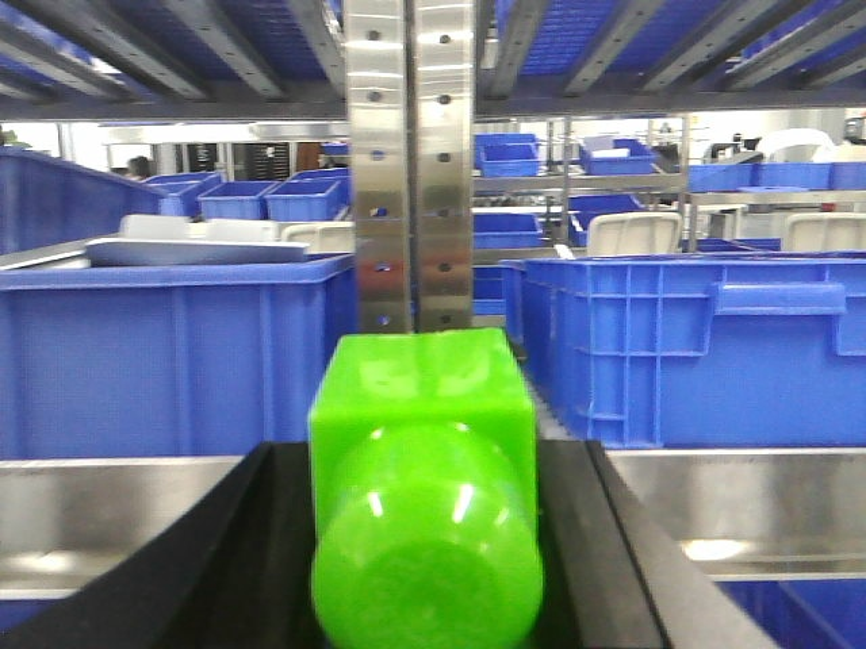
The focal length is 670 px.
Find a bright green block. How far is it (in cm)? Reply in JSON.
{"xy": [420, 392], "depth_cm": 9.5}
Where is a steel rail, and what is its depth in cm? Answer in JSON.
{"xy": [81, 514], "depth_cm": 50.2}
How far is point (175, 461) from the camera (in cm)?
50.6
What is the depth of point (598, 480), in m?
0.099
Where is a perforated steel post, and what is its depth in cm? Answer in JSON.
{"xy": [406, 162], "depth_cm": 60.2}
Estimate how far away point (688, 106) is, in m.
1.026
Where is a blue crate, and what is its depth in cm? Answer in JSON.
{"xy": [163, 358], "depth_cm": 51.3}
